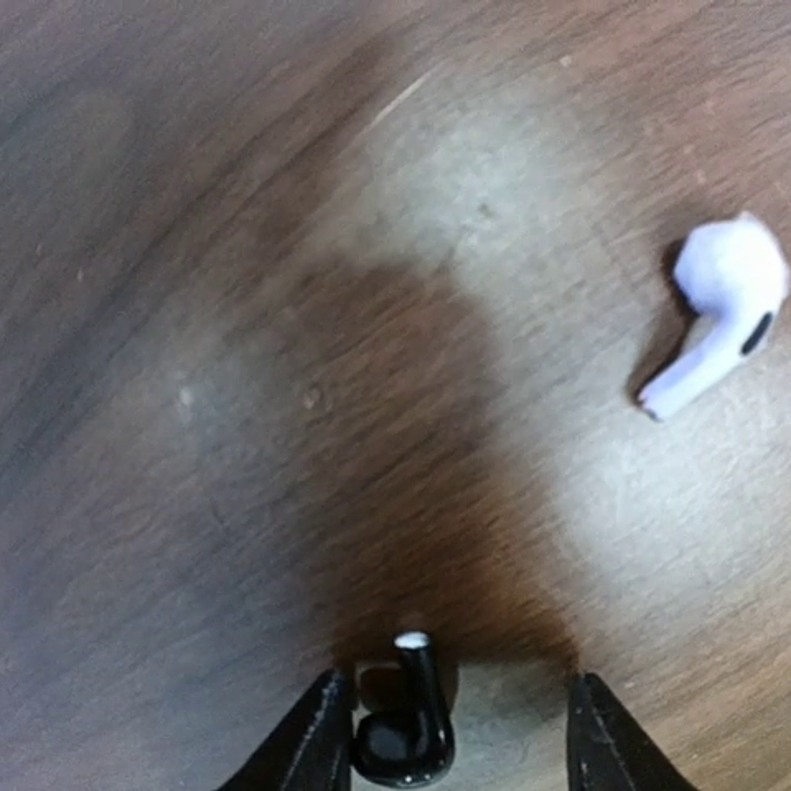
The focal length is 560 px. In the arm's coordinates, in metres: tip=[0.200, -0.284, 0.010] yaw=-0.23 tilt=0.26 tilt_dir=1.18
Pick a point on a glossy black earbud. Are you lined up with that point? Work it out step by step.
Glossy black earbud: pixel (404, 727)
Going straight down, the gripper lands at: (459, 699)
Error right in the picture ≈ -0.011 m
Error up in the picture ≈ -0.003 m
Picture right, in the arm's axes = (cos(yaw), sin(yaw)) = (cos(-0.23), sin(-0.23)) = (0.974, -0.228)
Picture up, in the arm's axes = (-sin(yaw), cos(yaw)) = (0.228, 0.974)
Move = error right × picture right + error up × picture up = -0.011 × (0.974, -0.228) + (-0.003) × (0.228, 0.974) = (-0.011, 0.000) m
New position = tip + move = (0.200, -0.284) + (-0.011, 0.000) = (0.189, -0.284) m
Length of the move = √((-0.011)² + 0.000²) = 0.011 m
Lined up (within 0.02 m)? 0.011 < 0.02, so yes
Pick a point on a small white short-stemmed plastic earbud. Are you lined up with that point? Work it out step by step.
Small white short-stemmed plastic earbud: pixel (714, 313)
Going straight down, the gripper lands at: (459, 699)
Error right in the picture ≈ 0.037 m
Error up in the picture ≈ 0.069 m
Picture right, in the arm's axes = (cos(yaw), sin(yaw)) = (cos(-0.23), sin(-0.23)) = (0.974, -0.228)
Picture up, in the arm's axes = (-sin(yaw), cos(yaw)) = (0.228, 0.974)
Move = error right × picture right + error up × picture up = 0.037 × (0.974, -0.228) + 0.069 × (0.228, 0.974) = (0.052, 0.059) m
New position = tip + move = (0.200, -0.284) + (0.052, 0.059) = (0.252, -0.225) m
Length of the move = √(0.052² + 0.059²) = 0.079 m
Lined up (within 0.02 m)? 0.079 ≥ 0.02, so no
